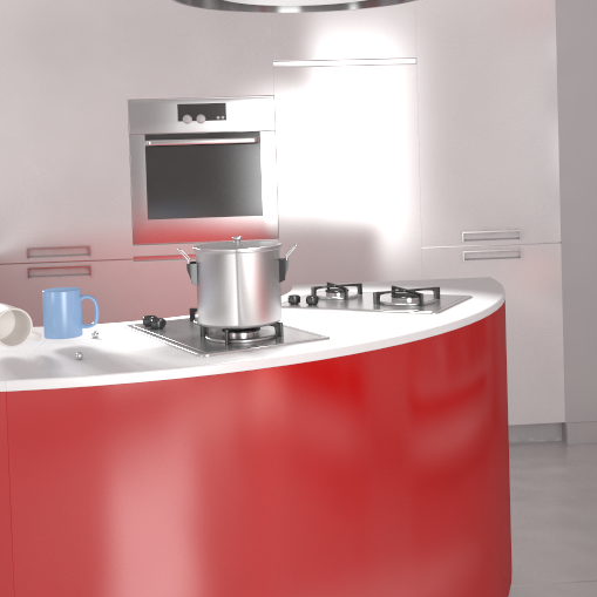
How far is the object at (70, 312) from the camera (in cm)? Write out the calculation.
Edges: (43, 312), (99, 312)
Physical span ≈ 12.1 cm
Apparent span = 99 - 43 = 56 px
Focal length ≈ 1040 px
Depth = focal length × physical span / apparent span = 1040 × 12.1 / 56 = 224.7 cm
